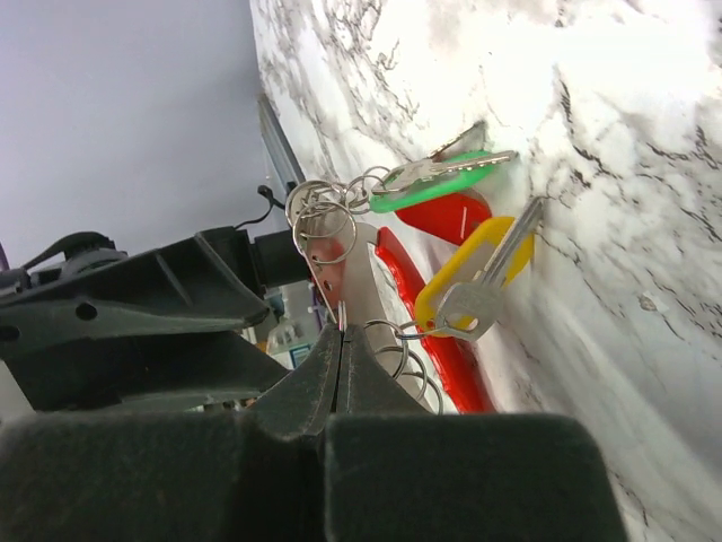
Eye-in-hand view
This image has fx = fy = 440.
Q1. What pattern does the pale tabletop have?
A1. It has a marble-like pattern of dark, branching veins.

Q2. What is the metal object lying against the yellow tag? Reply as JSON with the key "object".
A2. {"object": "key"}

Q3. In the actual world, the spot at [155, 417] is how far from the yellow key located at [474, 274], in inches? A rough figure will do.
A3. 5 in

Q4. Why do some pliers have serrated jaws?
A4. The serrations help the jaws grip an object without slipping.

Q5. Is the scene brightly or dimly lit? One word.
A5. Brightly

